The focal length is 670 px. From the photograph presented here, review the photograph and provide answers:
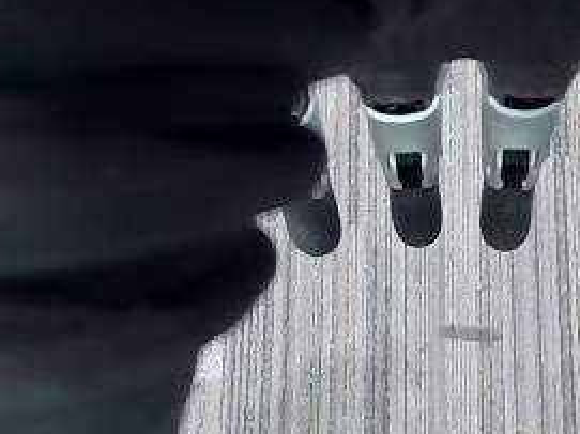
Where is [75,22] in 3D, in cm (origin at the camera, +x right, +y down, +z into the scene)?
(-1.8, -1.6, 6.5)

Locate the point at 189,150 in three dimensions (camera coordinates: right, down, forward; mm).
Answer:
(-10, -6, 71)

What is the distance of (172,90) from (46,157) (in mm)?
13

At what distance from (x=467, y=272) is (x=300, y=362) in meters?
0.176

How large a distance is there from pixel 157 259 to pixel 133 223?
12 mm

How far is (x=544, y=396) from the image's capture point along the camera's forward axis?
53.9 cm

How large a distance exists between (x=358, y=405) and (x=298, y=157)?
547mm

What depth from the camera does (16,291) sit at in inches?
3.86

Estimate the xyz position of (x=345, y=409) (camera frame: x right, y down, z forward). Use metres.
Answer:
(0.049, 0.175, 0.599)

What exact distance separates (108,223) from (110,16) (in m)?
0.020

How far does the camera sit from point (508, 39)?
96mm

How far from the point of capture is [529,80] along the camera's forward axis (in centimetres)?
11.7

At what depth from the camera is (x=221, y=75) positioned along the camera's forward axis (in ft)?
0.227

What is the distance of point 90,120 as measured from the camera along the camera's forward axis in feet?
0.226

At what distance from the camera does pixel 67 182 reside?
0.070 metres

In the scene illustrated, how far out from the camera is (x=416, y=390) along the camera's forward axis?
58.1 cm

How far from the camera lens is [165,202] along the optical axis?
7.1 cm
